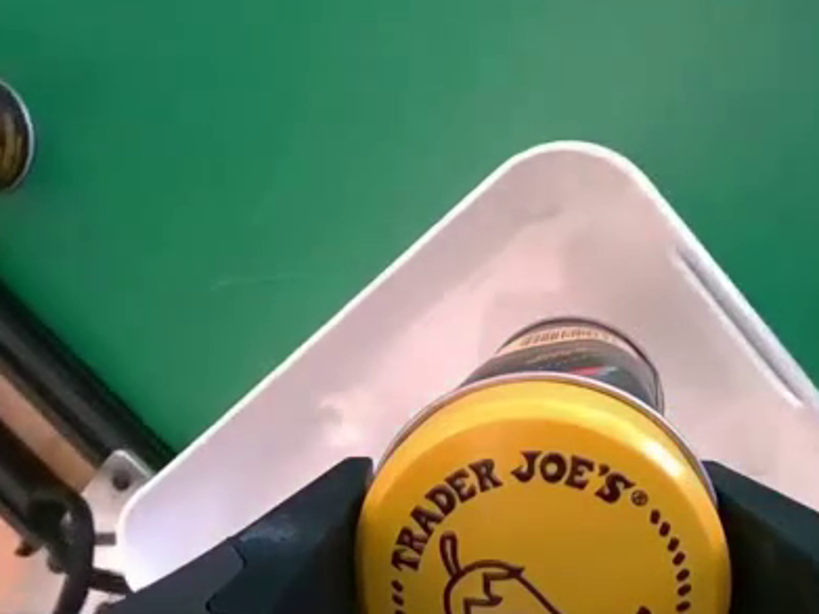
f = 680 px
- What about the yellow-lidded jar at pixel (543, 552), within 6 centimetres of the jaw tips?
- yes
